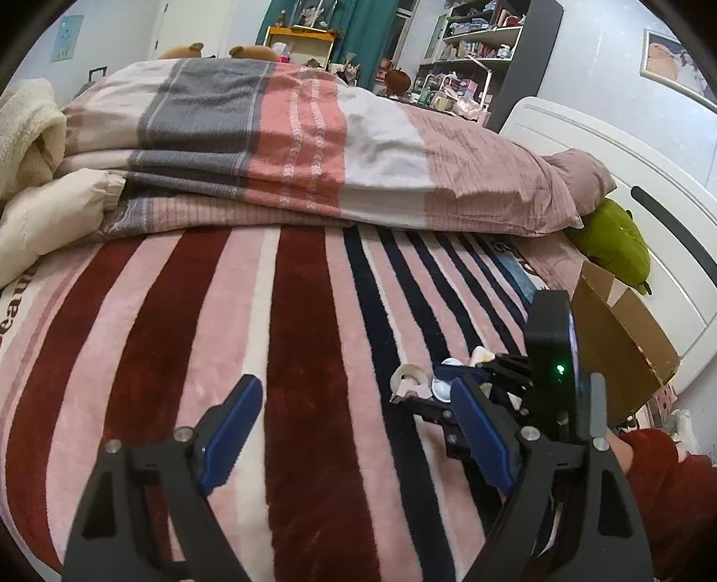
Tell me which of the surface at (485, 380) and the surface at (552, 199) sits nearer to the lens. Reply in plain English. -> Weighing the surface at (485, 380) against the surface at (552, 199) for camera distance, the nearer is the surface at (485, 380).
Check whether the distance from the camera to the surface at (169, 302) is below 6 inches. Answer yes or no. -> no
Where along the depth axis is the surface at (307, 143), counting from the camera? A rough figure will do. Reply in plain English. -> Seen from the camera, the surface at (307, 143) lies at a depth of 16 inches.
What's the depth to the surface at (397, 392)? A rough figure will do. Reply in plain English. -> From the lens, the surface at (397, 392) is about 10 inches away.
Out of the surface at (176, 387) and the surface at (477, 116), which is closer in? Reply in plain English. -> Depth-wise, of the surface at (176, 387) and the surface at (477, 116), the nearer is the surface at (176, 387).
Give me the direct distance from the surface at (477, 116) to the surface at (307, 143). A rough figure will do. Reply in plain English. -> The actual distance between the surface at (477, 116) and the surface at (307, 143) is close to 57 inches.
Measure the surface at (397, 392) to the surface at (485, 380), straight line. A rough figure will do. Reply in plain English. -> Going straight from the surface at (397, 392) to the surface at (485, 380) covers 3 inches.
